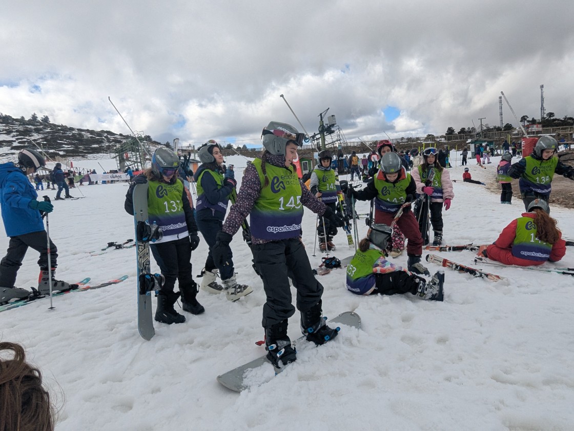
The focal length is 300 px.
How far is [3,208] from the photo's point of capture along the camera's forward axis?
4.40 meters

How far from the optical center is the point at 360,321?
3355 millimetres

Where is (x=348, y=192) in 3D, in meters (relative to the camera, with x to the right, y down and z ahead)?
(1.05, -0.39, 5.14)

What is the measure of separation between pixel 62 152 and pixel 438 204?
7846 cm

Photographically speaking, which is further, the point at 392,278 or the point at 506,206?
the point at 506,206

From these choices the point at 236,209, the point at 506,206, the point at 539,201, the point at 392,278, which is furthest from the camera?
the point at 506,206

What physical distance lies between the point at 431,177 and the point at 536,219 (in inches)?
86.5

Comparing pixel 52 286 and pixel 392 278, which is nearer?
pixel 392 278

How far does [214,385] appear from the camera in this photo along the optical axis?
2576 mm

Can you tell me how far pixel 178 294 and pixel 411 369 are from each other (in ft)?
8.88

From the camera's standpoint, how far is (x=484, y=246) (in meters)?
5.52

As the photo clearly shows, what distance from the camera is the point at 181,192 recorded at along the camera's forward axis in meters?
3.85

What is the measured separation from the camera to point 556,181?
48.9ft

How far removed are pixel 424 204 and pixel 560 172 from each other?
254cm

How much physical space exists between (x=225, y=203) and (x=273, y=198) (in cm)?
203

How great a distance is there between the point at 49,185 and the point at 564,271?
37.9 m

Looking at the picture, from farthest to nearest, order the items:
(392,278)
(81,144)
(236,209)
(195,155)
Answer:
(81,144), (195,155), (392,278), (236,209)

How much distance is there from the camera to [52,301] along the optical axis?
4539 millimetres

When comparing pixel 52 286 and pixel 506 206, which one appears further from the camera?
pixel 506 206

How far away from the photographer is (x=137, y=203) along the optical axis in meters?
3.40

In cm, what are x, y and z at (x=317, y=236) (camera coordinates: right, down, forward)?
(74, 50, 736)

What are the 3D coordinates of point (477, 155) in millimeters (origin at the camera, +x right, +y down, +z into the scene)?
(18710, -5867, 29750)

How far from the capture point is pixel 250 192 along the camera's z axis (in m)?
2.82
